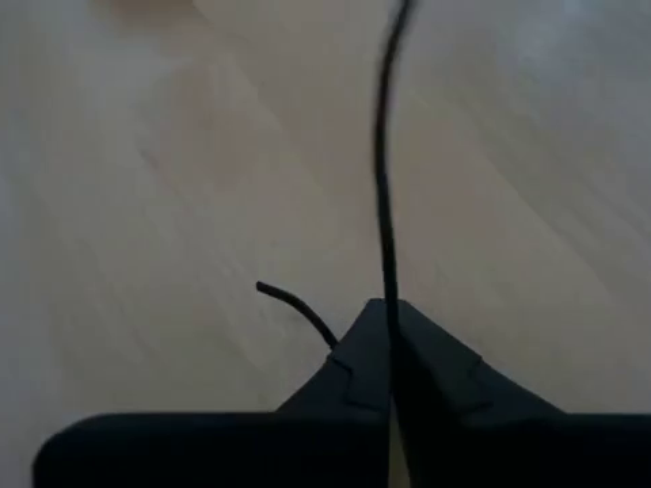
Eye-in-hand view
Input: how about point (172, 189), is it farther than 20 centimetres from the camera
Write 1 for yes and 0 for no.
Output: 0
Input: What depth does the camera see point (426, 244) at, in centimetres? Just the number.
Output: 11
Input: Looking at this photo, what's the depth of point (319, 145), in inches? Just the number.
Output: 5
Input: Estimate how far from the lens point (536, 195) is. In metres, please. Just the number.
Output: 0.12
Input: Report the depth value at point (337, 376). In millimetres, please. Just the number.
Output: 68
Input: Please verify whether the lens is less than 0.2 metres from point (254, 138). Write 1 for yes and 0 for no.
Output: 1
